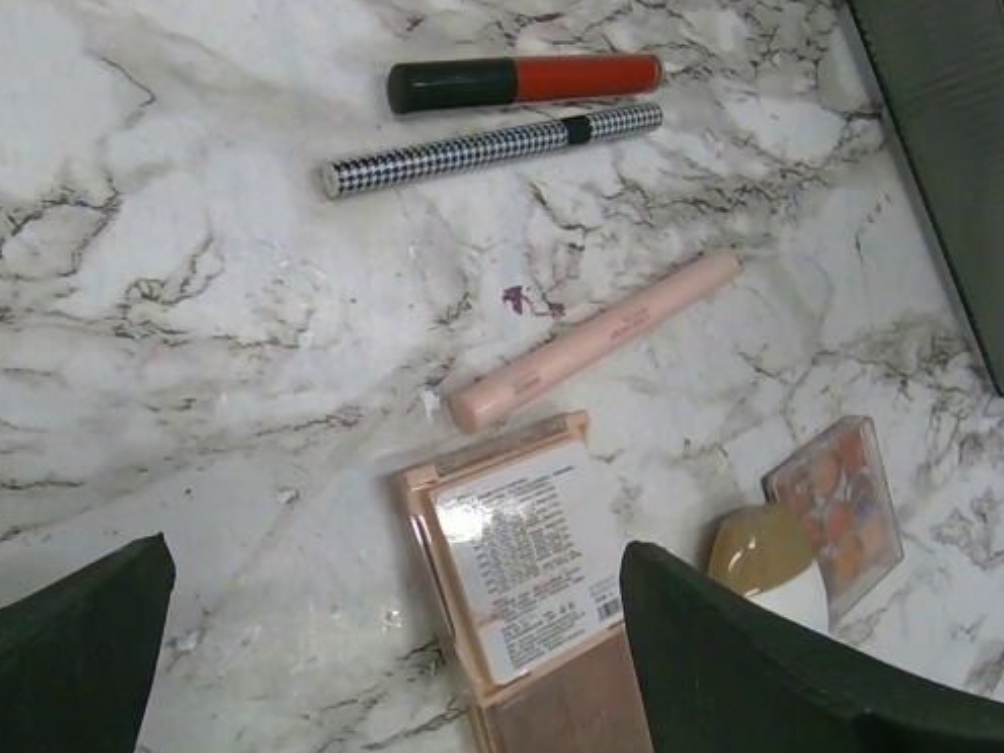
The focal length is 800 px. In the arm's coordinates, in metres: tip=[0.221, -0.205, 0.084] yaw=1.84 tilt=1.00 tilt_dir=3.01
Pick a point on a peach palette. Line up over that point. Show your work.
Peach palette: pixel (830, 480)
Going straight down, the gripper lands at: (261, 534)
Error right in the picture ≈ 0.241 m
Error up in the picture ≈ 0.012 m
Picture right, in the arm's axes = (cos(yaw), sin(yaw)) = (cos(1.84), sin(1.84)) = (-0.266, 0.964)
Picture up, in the arm's axes = (-sin(yaw), cos(yaw)) = (-0.964, -0.266)
Move = error right · picture right + error up · picture up = 0.241 · (-0.266, 0.964) + 0.012 · (-0.964, -0.266) = (-0.076, 0.229) m
New position = tip + move = (0.221, -0.205) + (-0.076, 0.229) = (0.145, 0.024) m
Length of the move = √((-0.076)² + 0.229²) = 0.241 m
Already lined up (within 0.02 m)? 0.241 ≥ 0.02, so no
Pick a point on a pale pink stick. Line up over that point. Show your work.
Pale pink stick: pixel (525, 379)
Going straight down, the gripper lands at: (261, 534)
Error right in the picture ≈ 0.082 m
Error up in the picture ≈ 0.046 m
Picture right, in the arm's axes = (cos(yaw), sin(yaw)) = (cos(1.84), sin(1.84)) = (-0.266, 0.964)
Picture up, in the arm's axes = (-sin(yaw), cos(yaw)) = (-0.964, -0.266)
Move = error right · picture right + error up · picture up = 0.082 · (-0.266, 0.964) + 0.046 · (-0.964, -0.266) = (-0.066, 0.067) m
New position = tip + move = (0.221, -0.205) + (-0.066, 0.067) = (0.155, -0.138) m
Length of the move = √((-0.066)² + 0.067²) = 0.094 m
Already lined up (within 0.02 m)? 0.094 ≥ 0.02, so no
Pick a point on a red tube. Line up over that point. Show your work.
Red tube: pixel (581, 75)
Going straight down, the gripper lands at: (261, 534)
Error right in the picture ≈ 0.098 m
Error up in the picture ≈ 0.142 m
Picture right, in the arm's axes = (cos(yaw), sin(yaw)) = (cos(1.84), sin(1.84)) = (-0.266, 0.964)
Picture up, in the arm's axes = (-sin(yaw), cos(yaw)) = (-0.964, -0.266)
Move = error right · picture right + error up · picture up = 0.098 · (-0.266, 0.964) + 0.142 · (-0.964, -0.266) = (-0.163, 0.057) m
New position = tip + move = (0.221, -0.205) + (-0.163, 0.057) = (0.058, -0.148) m
Length of the move = √((-0.163)² + 0.057²) = 0.173 m
Already lined up (within 0.02 m)? 0.173 ≥ 0.02, so no
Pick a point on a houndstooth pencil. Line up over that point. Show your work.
Houndstooth pencil: pixel (345, 177)
Going straight down, the gripper lands at: (261, 534)
Error right in the picture ≈ 0.019 m
Error up in the picture ≈ 0.096 m
Picture right, in the arm's axes = (cos(yaw), sin(yaw)) = (cos(1.84), sin(1.84)) = (-0.266, 0.964)
Picture up, in the arm's axes = (-sin(yaw), cos(yaw)) = (-0.964, -0.266)
Move = error right · picture right + error up · picture up = 0.019 · (-0.266, 0.964) + 0.096 · (-0.964, -0.266) = (-0.098, -0.007) m
New position = tip + move = (0.221, -0.205) + (-0.098, -0.007) = (0.123, -0.212) m
Length of the move = √((-0.098)² + (-0.007)²) = 0.098 m
Already lined up (within 0.02 m)? 0.098 ≥ 0.02, so no
